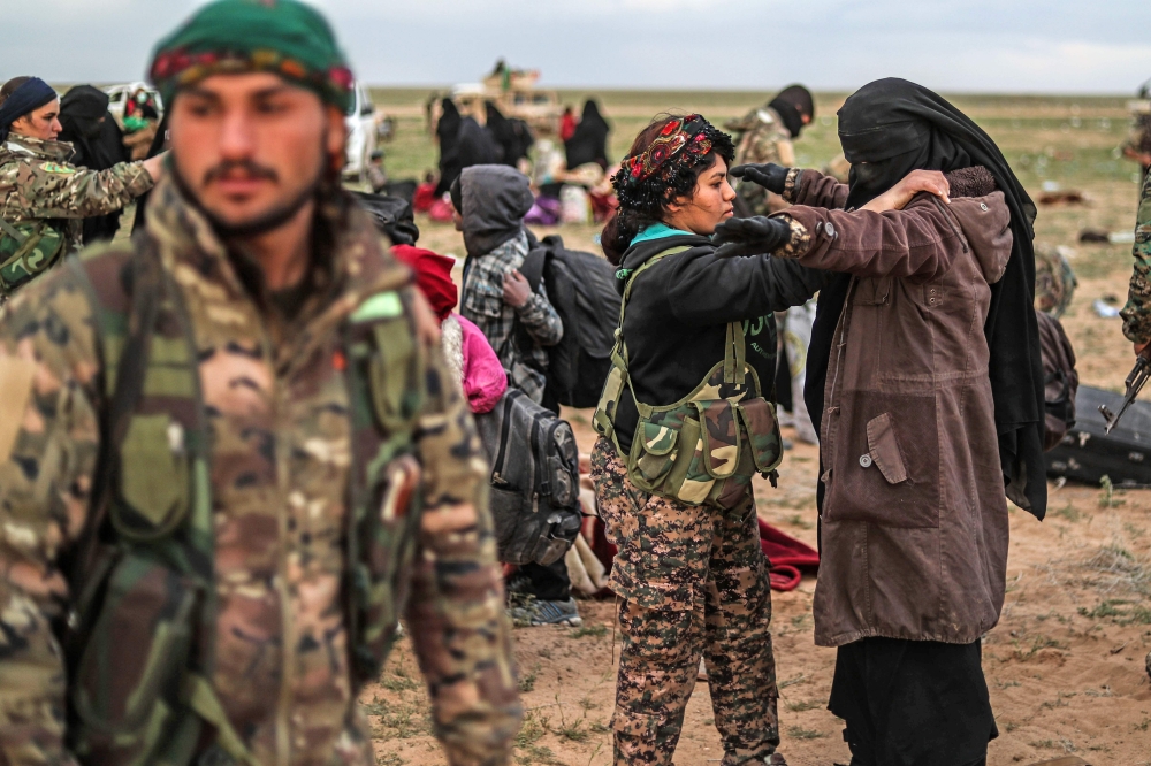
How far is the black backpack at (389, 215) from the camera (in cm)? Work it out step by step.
Opposite edges: (351, 192), (415, 243)
Actual size ~ 33.9 cm
Size in pixels = sqrt((415 - 351)**2 + (243 - 192)**2) = 82 px
Focal length ~ 1200 px
Depth = focal length * actual size / size in pixels = 1200 * 33.9 / 82 = 496.1 cm
